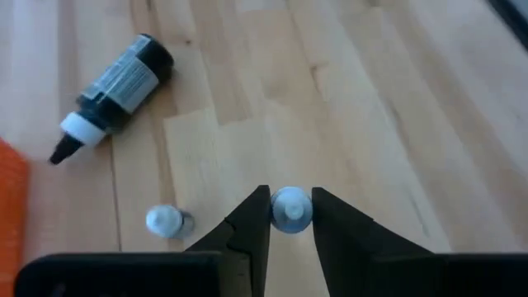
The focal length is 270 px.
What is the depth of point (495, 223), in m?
0.175
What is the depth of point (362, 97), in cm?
20.7
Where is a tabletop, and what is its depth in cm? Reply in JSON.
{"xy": [396, 124], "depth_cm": 19.9}
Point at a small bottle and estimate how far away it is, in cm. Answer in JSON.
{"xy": [289, 208], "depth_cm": 9.5}
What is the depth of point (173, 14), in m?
0.240
